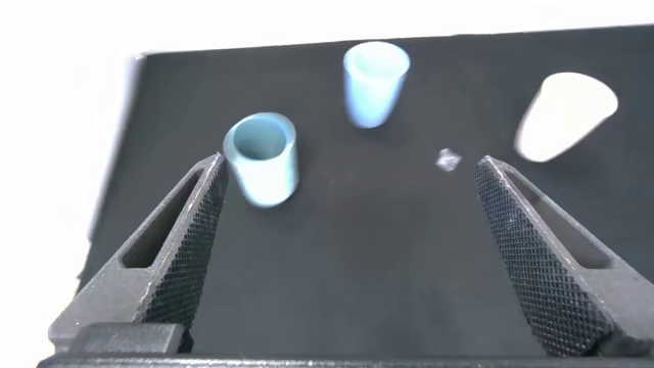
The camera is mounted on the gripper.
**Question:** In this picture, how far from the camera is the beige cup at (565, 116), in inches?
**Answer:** about 15.5 inches

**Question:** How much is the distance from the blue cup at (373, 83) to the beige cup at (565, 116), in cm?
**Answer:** about 23.4 centimetres

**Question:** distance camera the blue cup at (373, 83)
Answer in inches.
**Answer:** about 16.2 inches

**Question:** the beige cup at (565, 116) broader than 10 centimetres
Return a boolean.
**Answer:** false

